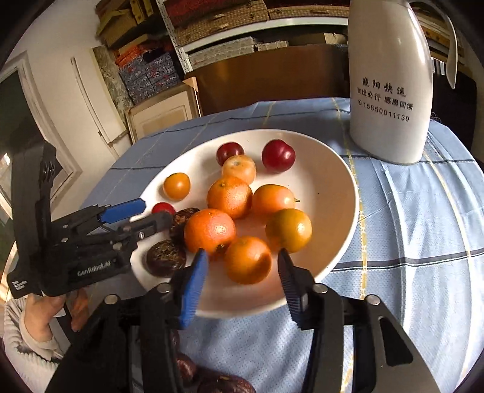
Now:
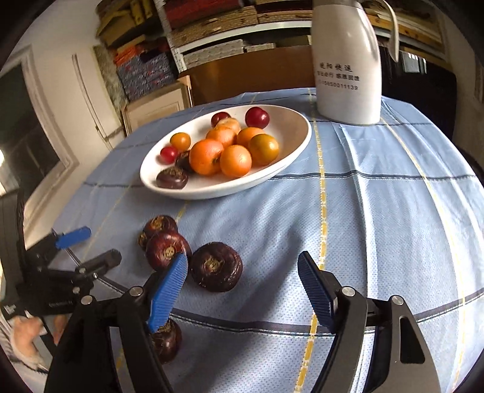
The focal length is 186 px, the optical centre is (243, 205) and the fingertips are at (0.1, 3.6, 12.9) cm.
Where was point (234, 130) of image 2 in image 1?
[248, 180]
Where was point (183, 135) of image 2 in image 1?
[180, 178]
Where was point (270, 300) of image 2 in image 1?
out of view
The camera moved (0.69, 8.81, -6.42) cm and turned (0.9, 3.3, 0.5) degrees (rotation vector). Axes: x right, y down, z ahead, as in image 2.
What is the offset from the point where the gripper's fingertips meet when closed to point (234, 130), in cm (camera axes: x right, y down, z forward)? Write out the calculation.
Match in image 1: (248, 180)
Lens distortion: too large to triangulate
Depth by eye ≈ 26.6 cm
Right of the camera ≈ -1.3 cm
Down from the camera ≈ -11.4 cm
Offset = (right, down, depth) - fingertips = (-1.3, -11.4, 26.6) - (0.1, 3.6, 12.9) = (-1.4, -15.0, 13.7) cm
Between the fingers? no
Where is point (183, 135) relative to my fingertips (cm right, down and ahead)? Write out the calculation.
Match in image 1: (180, 178)
Lens distortion: too large to triangulate
Depth by eye ≈ 28.2 cm
Right of the camera ≈ -10.0 cm
Down from the camera ≈ -11.6 cm
Offset = (right, down, depth) - fingertips = (-10.0, -11.6, 28.2) - (0.1, 3.6, 12.9) = (-10.1, -15.2, 15.3) cm
Between the fingers? no
